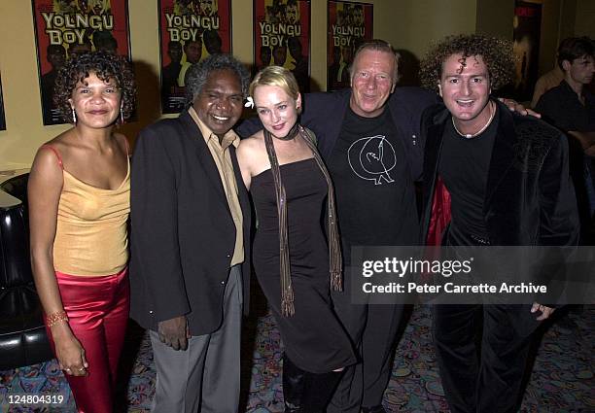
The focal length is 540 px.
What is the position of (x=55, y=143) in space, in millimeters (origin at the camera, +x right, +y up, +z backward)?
(-766, 200, -1706)

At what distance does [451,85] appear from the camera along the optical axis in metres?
2.13

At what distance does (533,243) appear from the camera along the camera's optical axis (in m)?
2.12

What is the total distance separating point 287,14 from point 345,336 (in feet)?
12.3

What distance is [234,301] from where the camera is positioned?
6.68ft

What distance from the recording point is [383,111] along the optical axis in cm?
239

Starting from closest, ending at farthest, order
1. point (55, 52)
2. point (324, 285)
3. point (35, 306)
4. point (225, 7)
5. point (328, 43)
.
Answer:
point (324, 285)
point (35, 306)
point (55, 52)
point (225, 7)
point (328, 43)

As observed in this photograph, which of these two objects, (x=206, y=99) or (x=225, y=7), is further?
(x=225, y=7)

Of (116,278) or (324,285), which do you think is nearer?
(116,278)

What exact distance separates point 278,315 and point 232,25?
327 cm

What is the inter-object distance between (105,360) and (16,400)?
1341mm

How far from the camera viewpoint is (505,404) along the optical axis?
2.37 meters

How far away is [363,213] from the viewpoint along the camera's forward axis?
92.4 inches

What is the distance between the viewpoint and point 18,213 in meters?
3.07

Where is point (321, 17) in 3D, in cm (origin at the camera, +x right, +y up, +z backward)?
(24, 190, -543)

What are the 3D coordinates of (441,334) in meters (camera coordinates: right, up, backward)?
(0.66, -0.59, -2.48)

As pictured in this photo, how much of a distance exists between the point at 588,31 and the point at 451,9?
12.8ft

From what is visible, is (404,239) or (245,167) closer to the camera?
(245,167)

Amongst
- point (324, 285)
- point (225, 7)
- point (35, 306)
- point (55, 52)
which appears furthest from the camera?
point (225, 7)

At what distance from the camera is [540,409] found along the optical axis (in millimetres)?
2766

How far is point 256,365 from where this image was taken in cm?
321

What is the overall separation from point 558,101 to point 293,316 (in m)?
3.08

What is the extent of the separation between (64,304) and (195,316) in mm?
426
